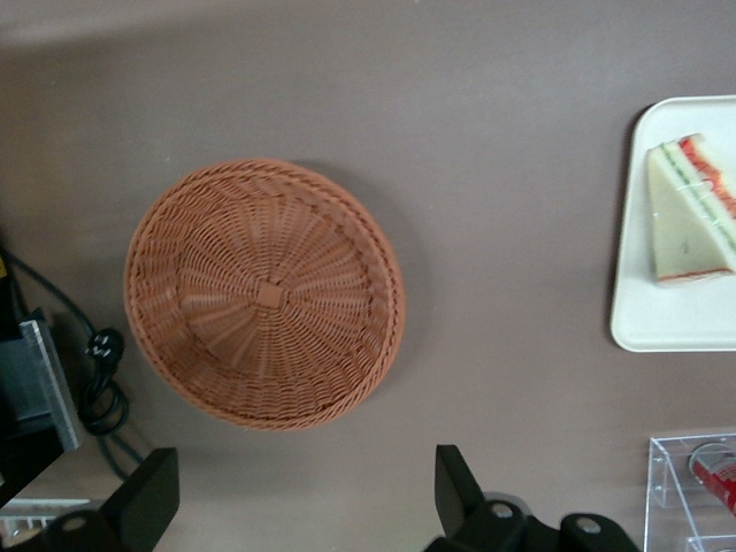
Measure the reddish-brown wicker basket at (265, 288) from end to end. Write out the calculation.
Actual span ≈ 28.6 cm
Edges: (164, 194), (366, 395)
Span in pixels = √((366 - 164)² + (395 - 194)²) = 285 px
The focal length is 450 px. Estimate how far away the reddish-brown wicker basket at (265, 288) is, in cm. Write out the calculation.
Distance = focal length × actual span / span in pixels = 450 × 28.6 / 285 = 45.2 cm
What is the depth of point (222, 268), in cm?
49.2
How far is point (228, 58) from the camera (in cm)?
44.5
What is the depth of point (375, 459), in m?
0.55
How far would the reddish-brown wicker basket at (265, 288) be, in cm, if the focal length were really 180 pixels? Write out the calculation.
Distance = focal length × actual span / span in pixels = 180 × 28.6 / 285 = 18.1 cm
